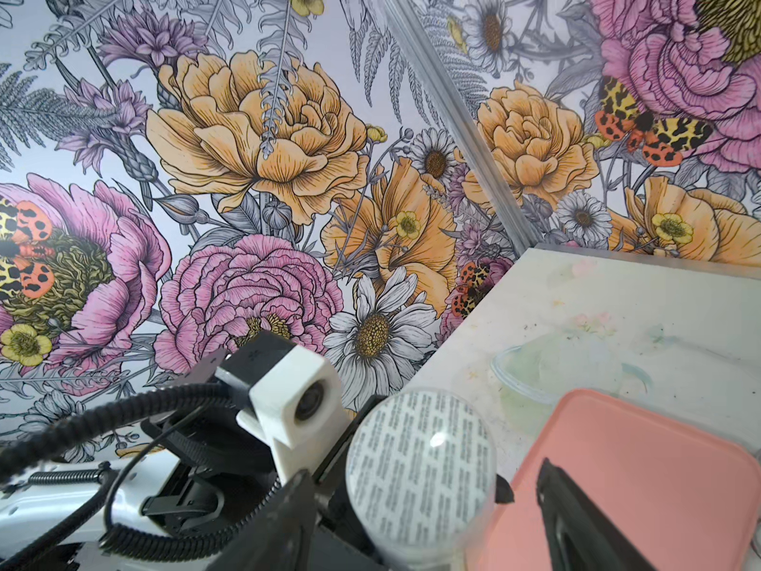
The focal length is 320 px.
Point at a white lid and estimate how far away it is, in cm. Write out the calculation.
Location: (419, 470)
Opposite edges: (351, 502), (493, 447)
Apparent span = √((493 − 351)² + (502 − 447)²) = 152 px
Physical span ≈ 4.7 cm
Distance from the camera = focal length × physical span / apparent span = 320 × 4.7 / 152 = 9.9 cm
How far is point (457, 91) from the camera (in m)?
0.687
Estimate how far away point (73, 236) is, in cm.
50.4
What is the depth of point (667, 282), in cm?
52.2
